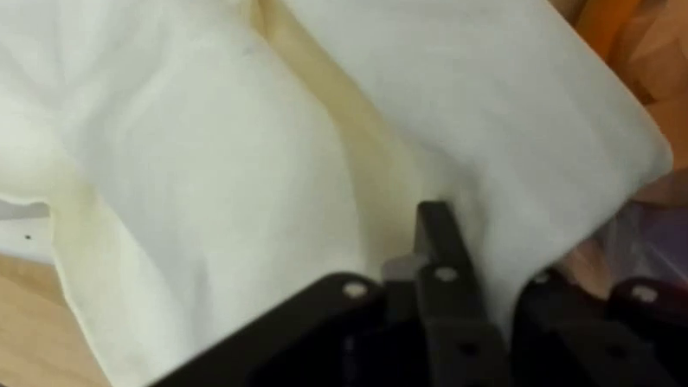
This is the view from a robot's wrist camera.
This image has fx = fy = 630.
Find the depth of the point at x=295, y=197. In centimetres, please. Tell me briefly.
From the lens, the point at x=295, y=197 is about 18.0 cm away.

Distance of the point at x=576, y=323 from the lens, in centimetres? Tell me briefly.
The depth of the point at x=576, y=323 is 10.5 cm.

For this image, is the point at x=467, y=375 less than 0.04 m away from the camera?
No

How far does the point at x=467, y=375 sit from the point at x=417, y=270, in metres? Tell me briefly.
The 3D distance between the point at x=417, y=270 and the point at x=467, y=375 comes to 0.044 m.

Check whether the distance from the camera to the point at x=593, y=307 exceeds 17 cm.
No

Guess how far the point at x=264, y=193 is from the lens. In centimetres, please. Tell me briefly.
The point at x=264, y=193 lies at roughly 18.2 cm from the camera.

